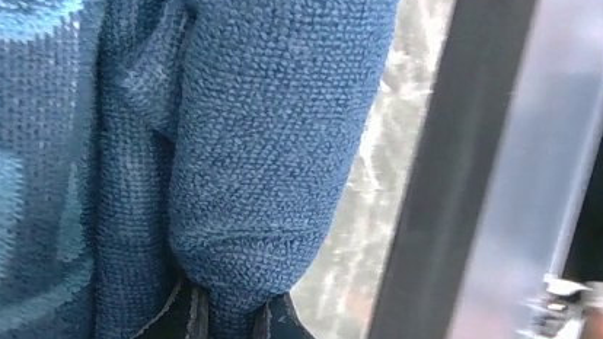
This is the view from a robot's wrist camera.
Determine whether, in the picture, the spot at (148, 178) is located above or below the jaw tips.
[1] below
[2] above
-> [2] above
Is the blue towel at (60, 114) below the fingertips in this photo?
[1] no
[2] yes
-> [1] no
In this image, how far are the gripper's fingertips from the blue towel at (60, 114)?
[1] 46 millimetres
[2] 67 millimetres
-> [2] 67 millimetres
